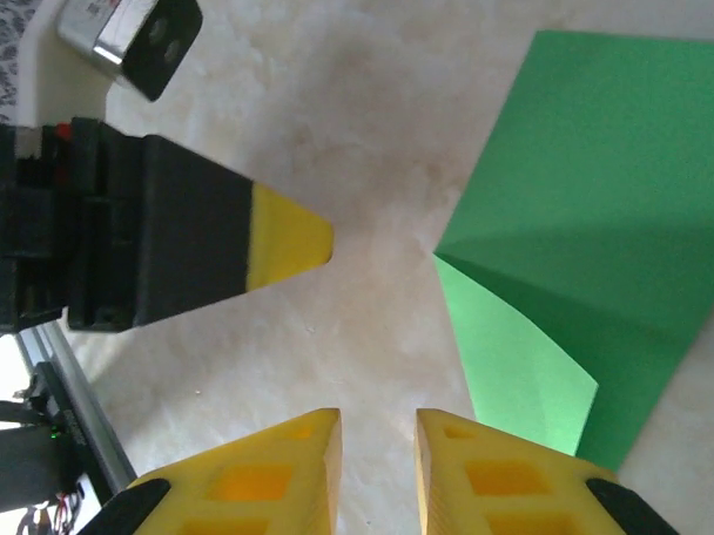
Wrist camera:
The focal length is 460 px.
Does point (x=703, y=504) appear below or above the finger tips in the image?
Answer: below
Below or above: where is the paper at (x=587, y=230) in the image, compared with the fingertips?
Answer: above
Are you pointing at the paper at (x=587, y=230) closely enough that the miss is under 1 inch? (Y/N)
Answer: N
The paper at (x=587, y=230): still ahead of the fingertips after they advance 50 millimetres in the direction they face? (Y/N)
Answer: Y
